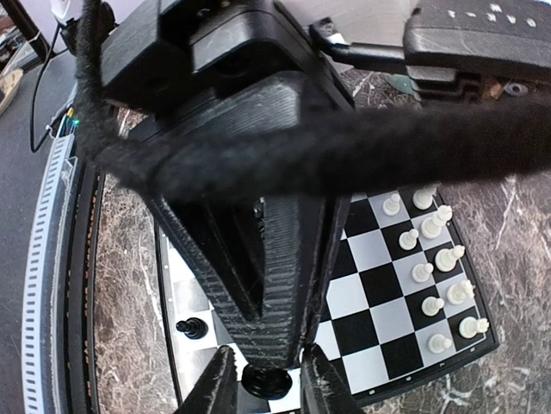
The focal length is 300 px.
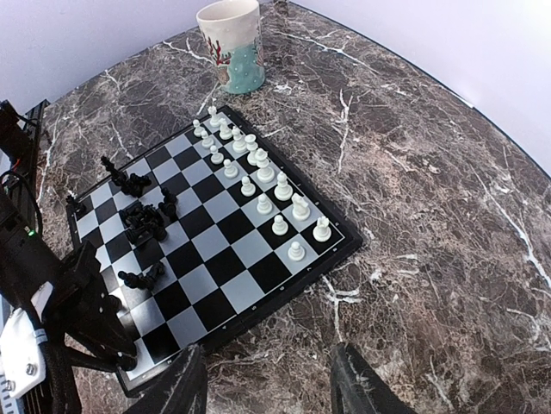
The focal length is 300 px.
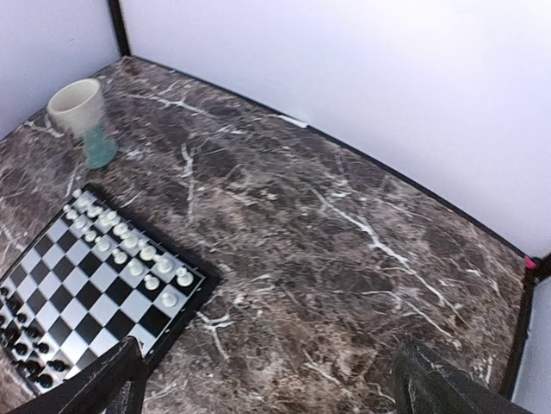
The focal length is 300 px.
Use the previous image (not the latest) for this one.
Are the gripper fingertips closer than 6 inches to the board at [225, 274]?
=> no
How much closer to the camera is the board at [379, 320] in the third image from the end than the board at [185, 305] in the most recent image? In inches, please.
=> 4.4 inches
